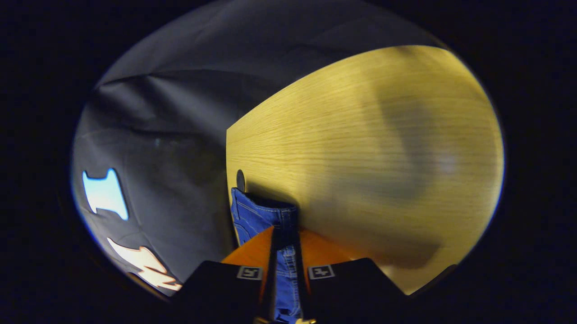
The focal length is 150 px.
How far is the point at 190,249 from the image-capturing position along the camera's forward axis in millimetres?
337

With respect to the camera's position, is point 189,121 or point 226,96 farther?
point 226,96

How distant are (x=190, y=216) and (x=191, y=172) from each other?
170 millimetres

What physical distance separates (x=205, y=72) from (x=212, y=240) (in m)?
0.738

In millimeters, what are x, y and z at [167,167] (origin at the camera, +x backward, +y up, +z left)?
(-335, -5, 383)

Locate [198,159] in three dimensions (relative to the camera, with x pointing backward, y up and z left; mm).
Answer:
(-406, 24, 297)

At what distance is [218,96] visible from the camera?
0.440 metres

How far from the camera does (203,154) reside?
16.44 inches

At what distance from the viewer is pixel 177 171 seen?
1.170ft

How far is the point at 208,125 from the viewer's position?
423 mm

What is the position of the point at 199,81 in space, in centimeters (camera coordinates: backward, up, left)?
(-37.9, 36.6, 34.3)

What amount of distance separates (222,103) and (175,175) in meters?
0.334

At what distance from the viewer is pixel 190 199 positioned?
0.378 m

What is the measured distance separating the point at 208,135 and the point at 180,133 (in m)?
0.099

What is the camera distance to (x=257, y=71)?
502 mm

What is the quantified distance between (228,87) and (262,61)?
20.9 cm

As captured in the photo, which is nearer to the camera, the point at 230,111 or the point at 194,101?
the point at 194,101

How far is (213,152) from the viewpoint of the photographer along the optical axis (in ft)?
1.438

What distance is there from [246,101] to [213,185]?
1.257 feet

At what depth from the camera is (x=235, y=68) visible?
0.467m
